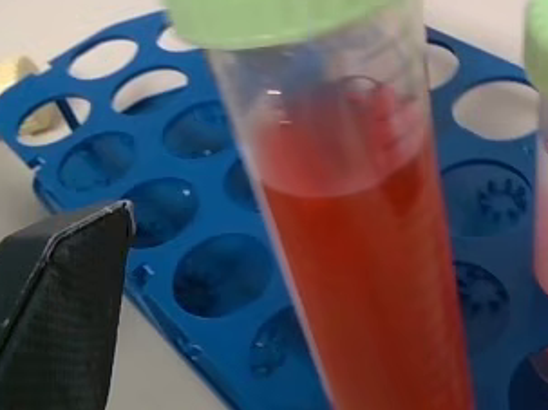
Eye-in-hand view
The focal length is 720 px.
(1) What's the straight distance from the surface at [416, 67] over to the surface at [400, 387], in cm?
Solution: I'd say 5.7 cm.
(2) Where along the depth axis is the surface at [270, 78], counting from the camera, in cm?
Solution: Maybe 8.8 cm.
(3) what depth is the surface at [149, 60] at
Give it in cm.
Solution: It's 26.4 cm away.
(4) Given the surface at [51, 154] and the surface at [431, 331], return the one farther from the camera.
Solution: The surface at [51, 154] is more distant.
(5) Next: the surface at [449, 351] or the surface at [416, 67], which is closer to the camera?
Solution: Closer: the surface at [416, 67]
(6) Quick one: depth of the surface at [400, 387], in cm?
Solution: That's 12.2 cm.
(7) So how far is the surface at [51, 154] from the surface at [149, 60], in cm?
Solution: Roughly 5.2 cm.
